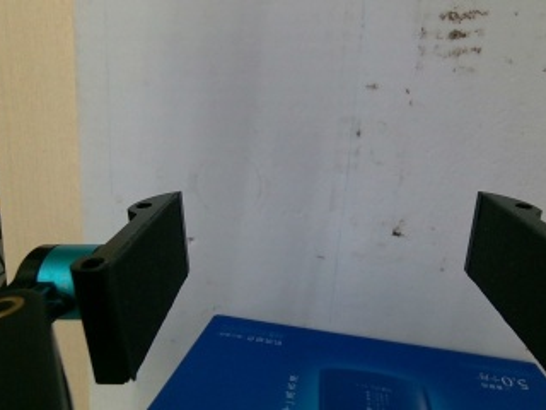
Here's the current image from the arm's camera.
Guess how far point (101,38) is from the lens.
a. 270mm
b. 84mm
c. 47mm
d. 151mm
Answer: a. 270mm
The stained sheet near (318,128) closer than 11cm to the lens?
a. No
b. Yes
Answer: a. No
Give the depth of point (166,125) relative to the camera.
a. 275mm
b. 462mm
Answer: a. 275mm
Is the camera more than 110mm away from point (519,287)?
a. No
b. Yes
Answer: a. No
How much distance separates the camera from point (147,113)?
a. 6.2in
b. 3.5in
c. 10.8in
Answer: c. 10.8in
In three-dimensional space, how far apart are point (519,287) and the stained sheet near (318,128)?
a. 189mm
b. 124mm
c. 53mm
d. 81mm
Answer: a. 189mm
